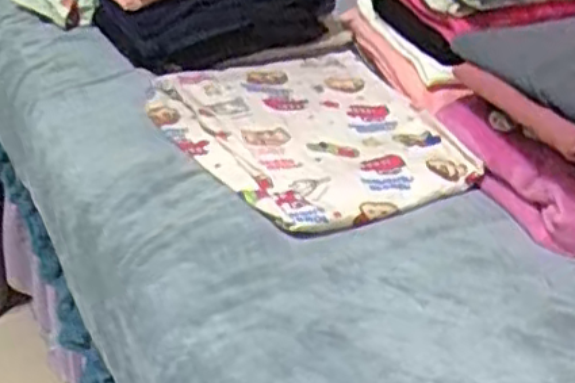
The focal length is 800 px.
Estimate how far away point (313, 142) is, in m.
0.882
